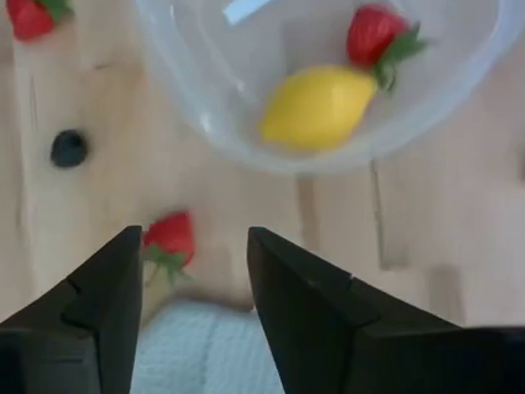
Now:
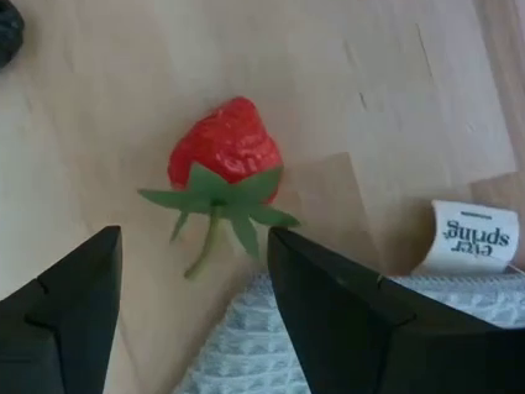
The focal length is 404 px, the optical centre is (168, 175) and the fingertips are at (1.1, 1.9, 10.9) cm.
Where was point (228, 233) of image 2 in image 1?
[164, 274]
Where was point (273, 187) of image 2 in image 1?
[188, 258]
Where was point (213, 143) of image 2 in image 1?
[163, 233]
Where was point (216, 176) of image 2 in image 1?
[161, 248]
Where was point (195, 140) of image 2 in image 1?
[155, 230]
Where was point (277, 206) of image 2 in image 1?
[189, 267]
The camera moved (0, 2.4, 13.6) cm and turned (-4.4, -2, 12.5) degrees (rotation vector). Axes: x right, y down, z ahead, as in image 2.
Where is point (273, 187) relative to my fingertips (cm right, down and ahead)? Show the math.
Match in image 1: (188, 258)
Lens distortion: small
Corrected for the turn = (188, 258) rotated by (4.4, 2, -12.5) degrees = (216, 219)
Disparity in x = 216 - 273 = -57 px
Pixels from centre = 216 - 168 = 48 px
Depth = (focal length × move right - pixels from centre × move ahead) / disparity = (404 × 0 - 48 × 13.6) / (-57) = (0 - 652.8) / (-57) = -652.8 / (-57) = 11.5 cm
Right of the camera = (x - centre x) × depth / focal length = (273 - 168) × 11.5 / 404 = 3.0 cm
Down from the camera = (y - centre y) × depth / focal length = (187 - 175) × 11.5 / 404 = 0.3 cm
From the fingertips = (right, down, depth) - fingertips = (3.0, 0.3, 11.5) - (1.1, 1.9, 10.9) = (1.9, -1.6, 0.6) cm
Between the fingers? maybe
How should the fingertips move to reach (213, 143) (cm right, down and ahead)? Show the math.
Match in image 1: (163, 233)
Lens distortion: small
Corrected for the turn = (163, 233) rotated by (4.4, 2, -12.5) degrees = (186, 200)
Disparity in y = 200 - 143 = 57 px
Pixels from centre = 200 - 175 = 25 px
Depth = (focal length × move down - pixels from centre × move ahead) / disparity = (404 × 2.4 - 25 × 13.6) / 57 = (969.6 - 340) / 57 = 629.6 / 57 = 11.0 cm
Right of the camera = (x - centre x) × depth / focal length = (213 - 168) × 11.0 / 404 = 1.2 cm
Down from the camera = (y - centre y) × depth / focal length = (143 - 175) × 11.0 / 404 = -0.9 cm
From the fingertips = (right, down, depth) - fingertips = (1.2, -0.9, 11.0) - (1.1, 1.9, 10.9) = (0.1, -2.8, 0.1) cm
Between the fingers? no
